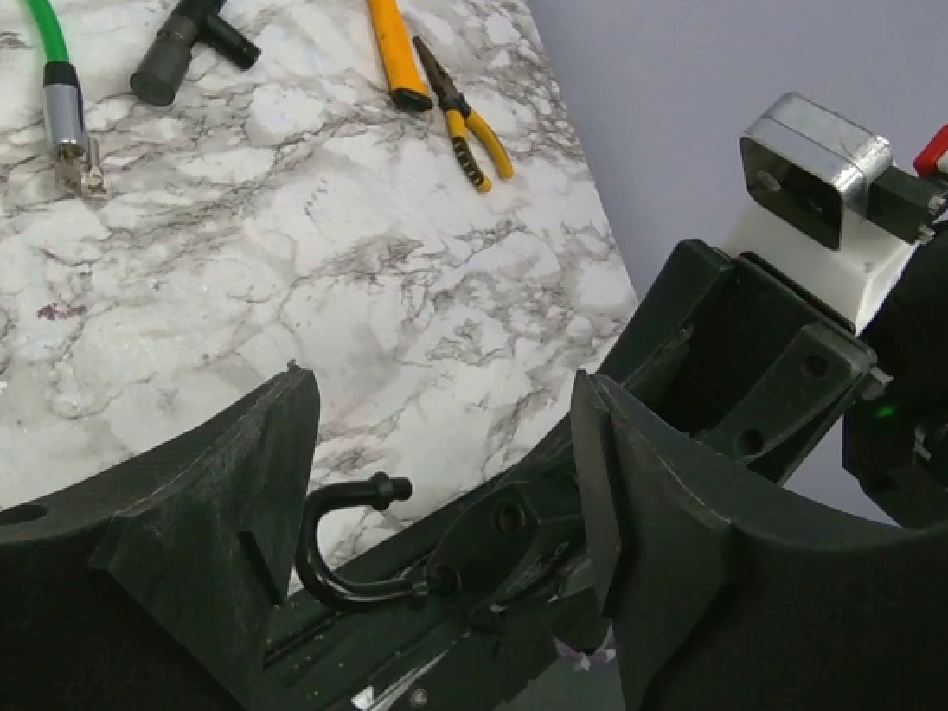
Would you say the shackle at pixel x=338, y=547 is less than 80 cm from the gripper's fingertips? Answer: yes
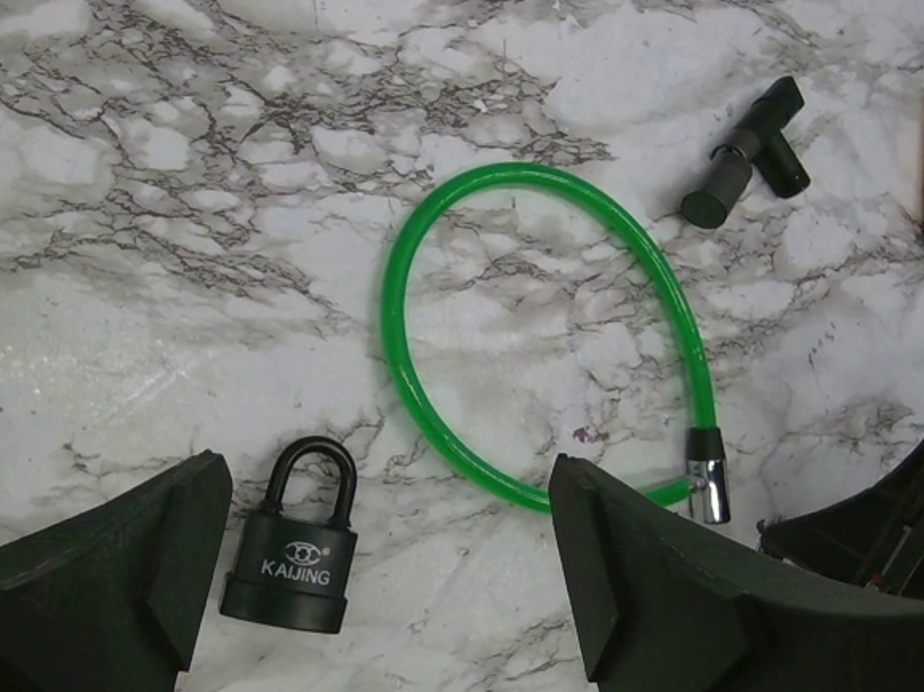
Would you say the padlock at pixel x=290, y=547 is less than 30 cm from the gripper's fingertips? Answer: yes
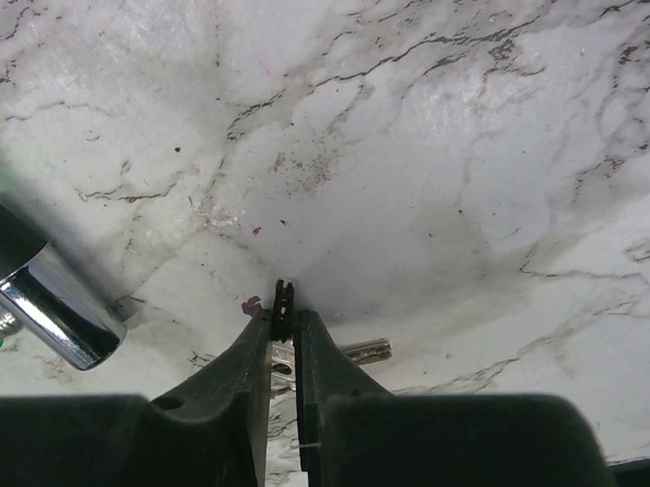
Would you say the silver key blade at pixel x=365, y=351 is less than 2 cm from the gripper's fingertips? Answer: no
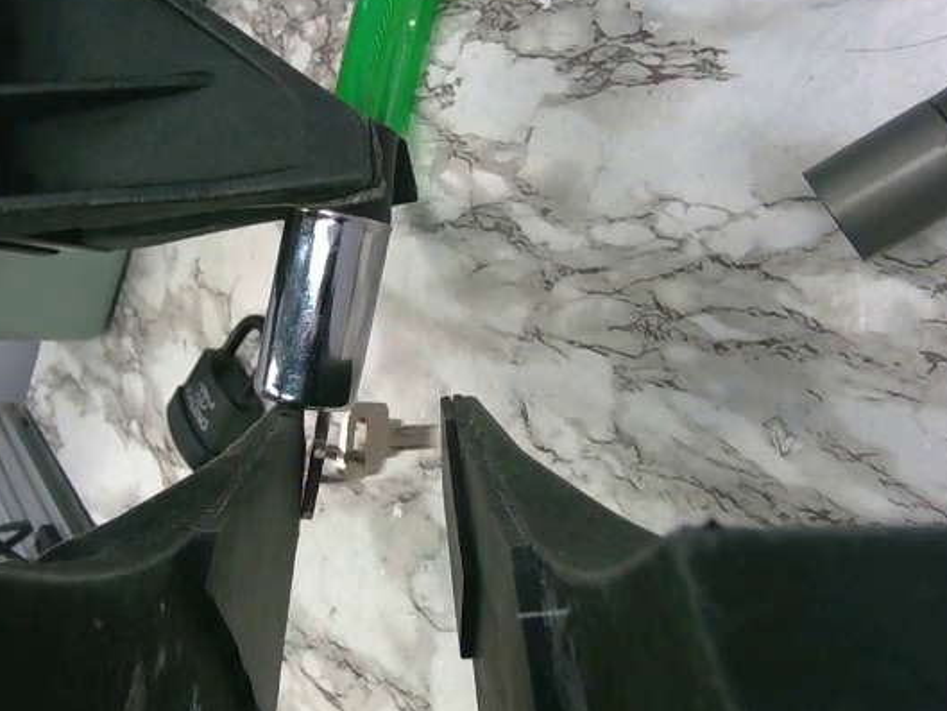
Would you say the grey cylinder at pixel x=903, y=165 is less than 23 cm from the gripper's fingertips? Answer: yes
